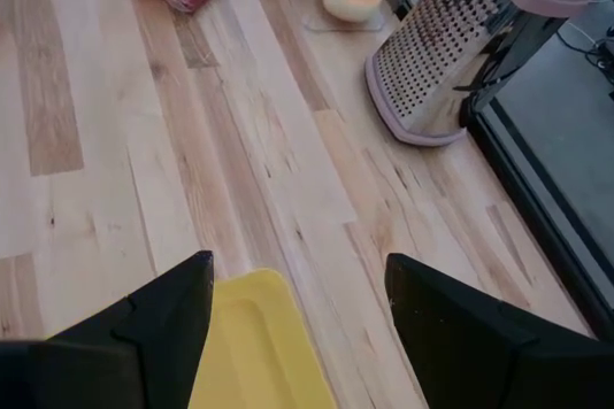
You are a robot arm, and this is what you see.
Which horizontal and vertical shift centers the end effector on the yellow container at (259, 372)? Go 1.7 cm to the left and 19.2 cm down.
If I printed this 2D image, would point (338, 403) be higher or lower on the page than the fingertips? In the 2D image, point (338, 403) appears lower than the fingertips.
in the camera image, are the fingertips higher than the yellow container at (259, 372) Yes.
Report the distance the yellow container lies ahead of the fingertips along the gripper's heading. Roughly 15.3 cm.
